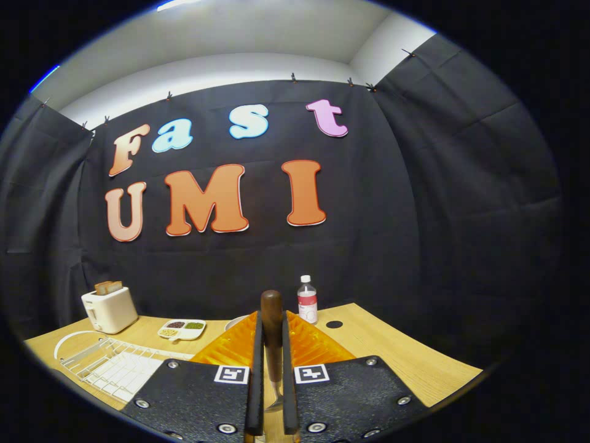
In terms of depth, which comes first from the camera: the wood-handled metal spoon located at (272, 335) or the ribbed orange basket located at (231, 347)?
ribbed orange basket

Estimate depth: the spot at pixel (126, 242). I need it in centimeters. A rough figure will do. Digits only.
65

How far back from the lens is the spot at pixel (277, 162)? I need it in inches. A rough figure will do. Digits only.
31

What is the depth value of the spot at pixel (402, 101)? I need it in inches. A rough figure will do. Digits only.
34

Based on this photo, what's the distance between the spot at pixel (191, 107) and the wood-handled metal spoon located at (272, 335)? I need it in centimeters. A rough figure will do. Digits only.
116

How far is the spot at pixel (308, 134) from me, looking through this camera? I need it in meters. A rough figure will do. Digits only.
0.83

